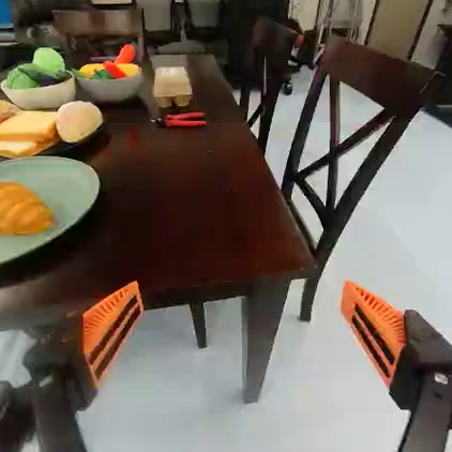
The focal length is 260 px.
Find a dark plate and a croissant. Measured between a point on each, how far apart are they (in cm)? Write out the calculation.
Dark plate: pixel (88, 138), depth ~ 50.4 cm
Croissant: pixel (13, 207), depth ~ 31.3 cm
Difference across the image ~ 15.7 cm
Depth difference = 50.4 - 31.3 = 19.1 cm
Distance = sqrt(difference across the image**2 + depth difference**2) = sqrt(15.7**2 + 19.1**2) = 24.7 cm
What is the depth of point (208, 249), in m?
0.320
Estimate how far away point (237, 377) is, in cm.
84.5
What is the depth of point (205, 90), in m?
0.759
